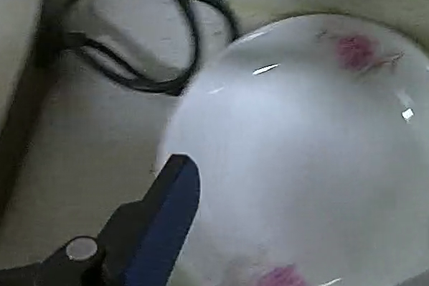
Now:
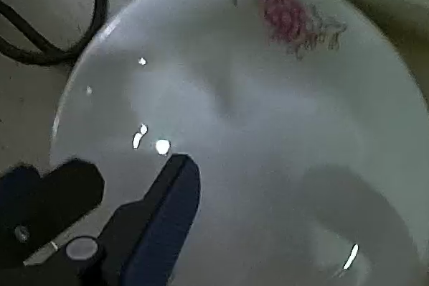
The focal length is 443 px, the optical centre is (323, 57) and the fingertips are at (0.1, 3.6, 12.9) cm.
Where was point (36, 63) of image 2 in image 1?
[144, 90]
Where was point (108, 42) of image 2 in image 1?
[208, 75]
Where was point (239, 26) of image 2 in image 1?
[317, 59]
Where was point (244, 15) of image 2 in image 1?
[323, 51]
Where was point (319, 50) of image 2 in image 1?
[380, 74]
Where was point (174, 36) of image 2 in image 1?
[264, 69]
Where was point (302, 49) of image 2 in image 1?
[367, 75]
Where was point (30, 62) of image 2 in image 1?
[138, 89]
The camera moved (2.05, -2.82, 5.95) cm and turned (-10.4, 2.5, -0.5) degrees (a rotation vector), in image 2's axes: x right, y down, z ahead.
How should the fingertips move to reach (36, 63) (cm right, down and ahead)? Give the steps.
In image 1: (144, 90)
Lens distortion: too large to triangulate
Depth ≈ 18.7 cm
Right of the camera ≈ -14.3 cm
Down from the camera ≈ 0.3 cm
From the fingertips = (right, down, depth) − fingertips = (-14.3, 0.3, 18.7) − (0.1, 3.6, 12.9) = (-14.4, -3.3, 5.8) cm
Is that point where the fingertips would close? no
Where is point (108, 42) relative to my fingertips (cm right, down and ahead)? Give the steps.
In image 1: (208, 75)
Lens distortion: too large to triangulate
Depth ≈ 14.6 cm
Right of the camera ≈ -7.7 cm
Down from the camera ≈ -0.5 cm
From the fingertips = (right, down, depth) − fingertips = (-7.7, -0.5, 14.6) − (0.1, 3.6, 12.9) = (-7.8, -4.1, 1.7) cm
Is that point where the fingertips would close? no
